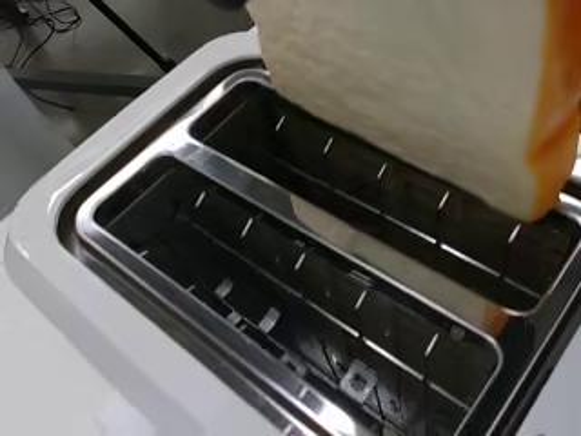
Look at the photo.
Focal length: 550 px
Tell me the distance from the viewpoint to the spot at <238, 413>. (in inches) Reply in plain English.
I'd estimate 6 inches.
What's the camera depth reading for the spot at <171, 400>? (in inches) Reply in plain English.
Around 6 inches.
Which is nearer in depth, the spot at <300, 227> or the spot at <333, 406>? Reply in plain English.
The spot at <333, 406>.
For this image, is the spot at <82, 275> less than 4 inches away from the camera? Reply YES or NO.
NO
